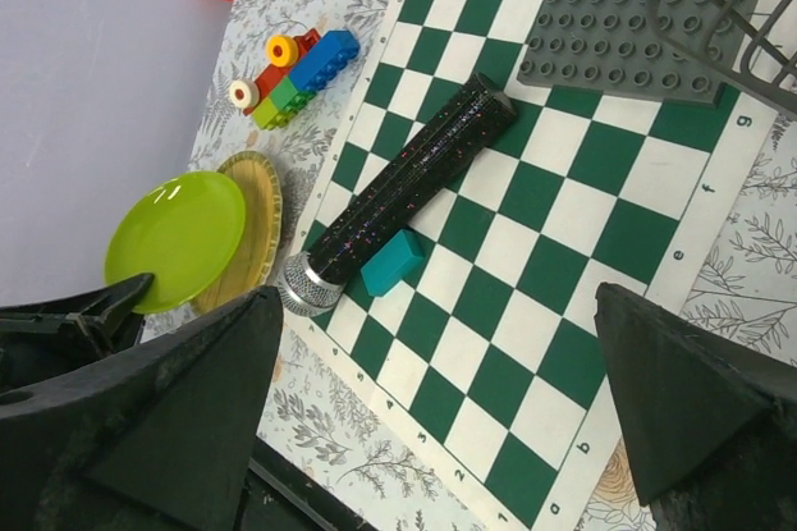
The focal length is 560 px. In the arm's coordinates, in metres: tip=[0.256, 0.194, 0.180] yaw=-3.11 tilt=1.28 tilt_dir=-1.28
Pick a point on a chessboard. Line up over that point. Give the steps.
Chessboard: at (591, 204)
Spot straight below the gripper: (672, 345)
Gap right in the image ≈ -0.034 m
Gap up in the image ≈ 0.082 m
Image right, in the arm's axes = (cos(yaw), sin(yaw)) = (cos(-3.11), sin(-3.11)) = (-1.000, -0.032)
Image up, in the arm's axes = (-sin(yaw), cos(yaw)) = (0.032, -1.000)
Move = gap right × image right + gap up × image up = -0.034 × (-1.000, -0.032) + 0.082 × (0.032, -1.000) = (0.037, -0.081) m
Goal = tip + move = (0.256, 0.194) + (0.037, -0.081) = (0.293, 0.113) m
Distance to move = √(0.037² + (-0.081)²) = 0.089 m
Lined up before the move (within 0.02 m)? 0.089 ≥ 0.02, so no
